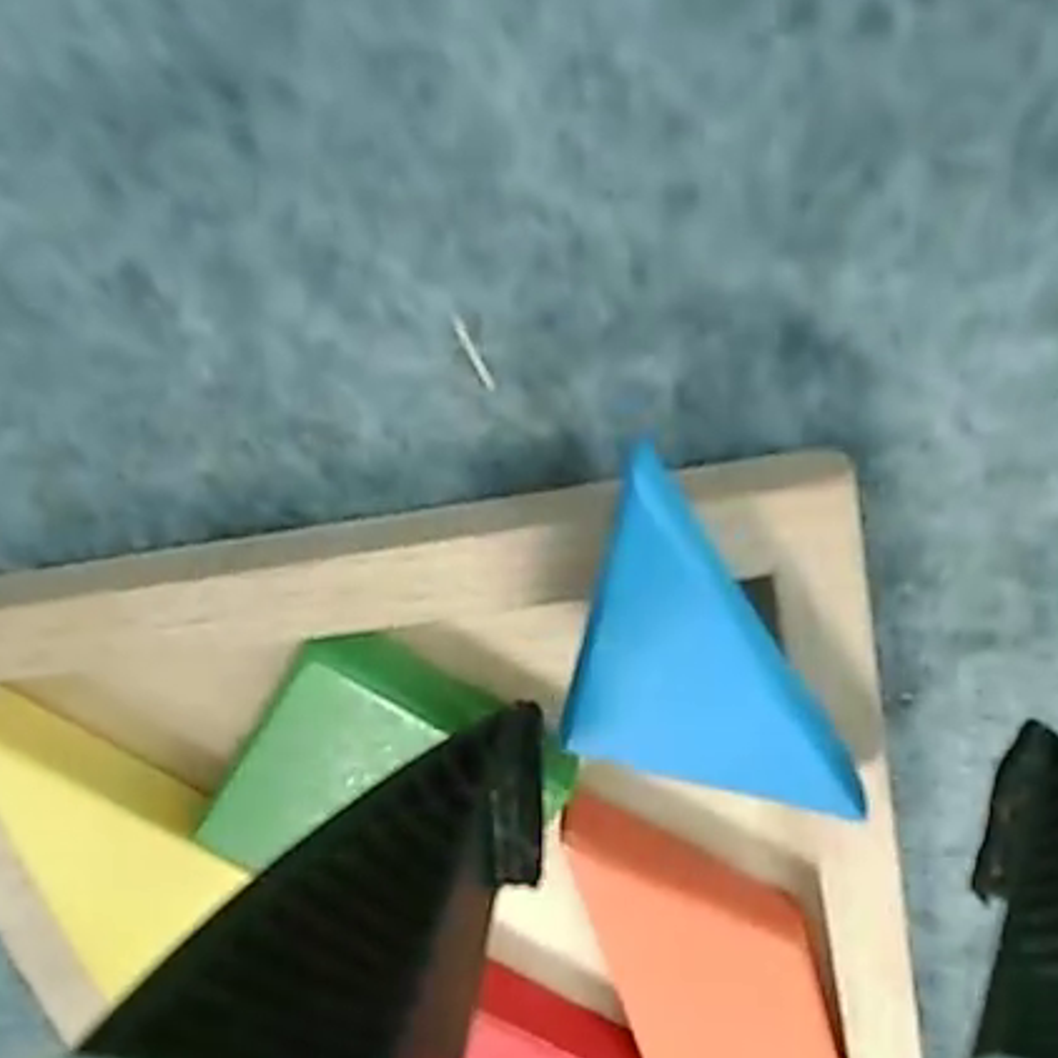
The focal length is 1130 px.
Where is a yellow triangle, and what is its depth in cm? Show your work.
Pixel: (96, 818)
Edges: (20, 856), (160, 772)
Span in the image = sqrt((160 - 20)^2 + (856 - 772)^2) = 163 px
Physical span: about 2.0 cm
Distance from the camera = focal length * physical span / span in the image = 1130 * 2.0 / 163 = 13.9 cm
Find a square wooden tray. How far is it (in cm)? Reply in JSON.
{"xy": [161, 648], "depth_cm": 12.9}
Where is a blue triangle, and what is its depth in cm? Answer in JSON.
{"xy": [685, 690], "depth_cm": 11.6}
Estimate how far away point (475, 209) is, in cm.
11.2
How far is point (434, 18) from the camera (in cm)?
10.4
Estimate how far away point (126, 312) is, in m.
0.120
